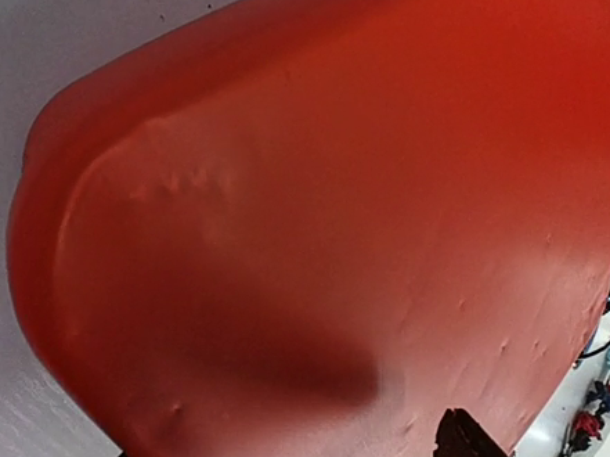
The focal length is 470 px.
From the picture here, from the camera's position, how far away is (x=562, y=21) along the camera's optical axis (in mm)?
99

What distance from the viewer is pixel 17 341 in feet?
0.327

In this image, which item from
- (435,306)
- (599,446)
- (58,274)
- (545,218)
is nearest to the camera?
(58,274)

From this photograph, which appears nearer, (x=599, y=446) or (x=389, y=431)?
(x=389, y=431)

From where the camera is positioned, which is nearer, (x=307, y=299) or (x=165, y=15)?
(x=307, y=299)

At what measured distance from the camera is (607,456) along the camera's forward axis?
3.439 meters

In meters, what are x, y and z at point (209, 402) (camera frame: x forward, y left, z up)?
(0.067, 0.014, -0.026)

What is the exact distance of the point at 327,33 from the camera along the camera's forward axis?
6.2cm

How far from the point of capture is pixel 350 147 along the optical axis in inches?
2.75

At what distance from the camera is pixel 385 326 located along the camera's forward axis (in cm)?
8.8

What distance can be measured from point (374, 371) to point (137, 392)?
4.8 cm

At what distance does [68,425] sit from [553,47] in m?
0.163

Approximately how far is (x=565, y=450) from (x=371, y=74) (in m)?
0.779

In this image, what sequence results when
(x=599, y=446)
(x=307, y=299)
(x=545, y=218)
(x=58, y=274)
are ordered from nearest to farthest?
1. (x=58, y=274)
2. (x=307, y=299)
3. (x=545, y=218)
4. (x=599, y=446)

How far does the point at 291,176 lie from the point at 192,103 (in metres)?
0.018

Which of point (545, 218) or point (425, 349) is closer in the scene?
point (425, 349)

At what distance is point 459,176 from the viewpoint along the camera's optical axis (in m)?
0.090

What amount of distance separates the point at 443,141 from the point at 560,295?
0.309ft

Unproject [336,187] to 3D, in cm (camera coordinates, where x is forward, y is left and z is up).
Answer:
(7.1, -0.5, 0.6)

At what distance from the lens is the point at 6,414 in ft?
0.330

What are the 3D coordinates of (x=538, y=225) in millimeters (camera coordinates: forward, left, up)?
(117, -63, 0)

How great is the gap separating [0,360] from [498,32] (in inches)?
5.38

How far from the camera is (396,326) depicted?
0.090 meters
